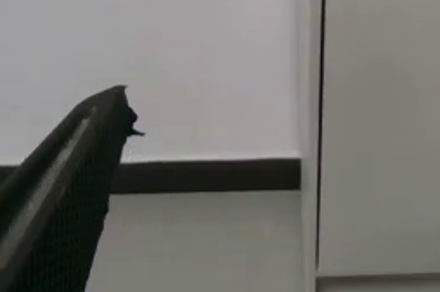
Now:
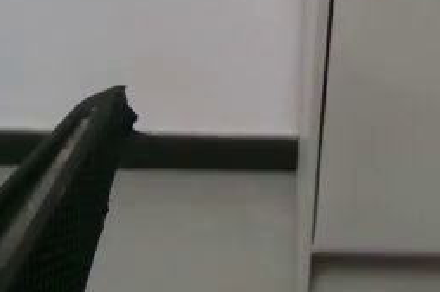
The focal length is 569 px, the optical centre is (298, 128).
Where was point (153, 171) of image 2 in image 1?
[165, 194]
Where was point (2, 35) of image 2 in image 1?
[20, 83]
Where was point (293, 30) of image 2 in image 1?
[290, 67]
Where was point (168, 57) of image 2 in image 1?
[175, 95]
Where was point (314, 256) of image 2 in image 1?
[318, 272]
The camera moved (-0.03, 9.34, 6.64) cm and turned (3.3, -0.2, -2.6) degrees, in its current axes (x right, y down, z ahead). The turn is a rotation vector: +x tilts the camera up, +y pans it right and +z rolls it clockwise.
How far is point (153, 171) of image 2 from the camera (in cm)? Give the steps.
Match in image 1: (165, 194)
Lens distortion: small
With the camera's turn undone = (165, 194) rotated by (-3.3, 0.2, 2.6) degrees = (162, 221)
Parallax in y = 221 − 171 = 50 px
Pixels from centre = 221 − 128 = 93 px
Depth = (focal length × move down − pixels from centre × move ahead) / parallax = (569 × 9.34 − 93 × 6.64) / 50 = (5314.46 − 617.52) / 50 = 4696.94 / 50 = 93.9 cm
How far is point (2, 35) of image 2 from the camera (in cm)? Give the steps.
Match in image 1: (20, 83)
Lens distortion: small
With the camera's turn undone = (20, 83) rotated by (-3.3, 0.2, 2.6) degrees = (25, 103)
Parallax in y = 103 − 35 = 68 px
Pixels from centre = 103 − 128 = -25 px
Depth = (focal length × move down − pixels from centre × move ahead) / parallax = (569 × 9.34 − (-25) × 6.64) / 68 = (5314.46 − (-166)) / 68 = 5480.46 / 68 = 80.6 cm
